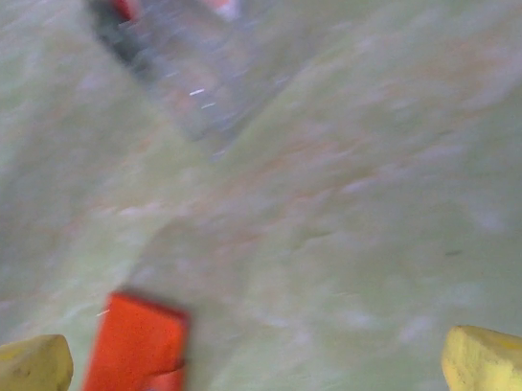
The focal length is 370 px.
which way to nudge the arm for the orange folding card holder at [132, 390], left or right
Left

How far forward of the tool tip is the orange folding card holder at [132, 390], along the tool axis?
10.4 centimeters

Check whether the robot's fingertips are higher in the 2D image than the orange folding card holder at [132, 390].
Yes

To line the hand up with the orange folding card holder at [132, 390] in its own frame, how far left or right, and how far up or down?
Left by 8.0 centimeters; down by 14.6 centimeters

